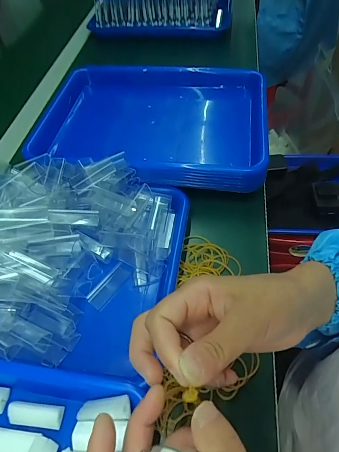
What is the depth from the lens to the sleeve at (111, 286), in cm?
35.4
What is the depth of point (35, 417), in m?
0.273
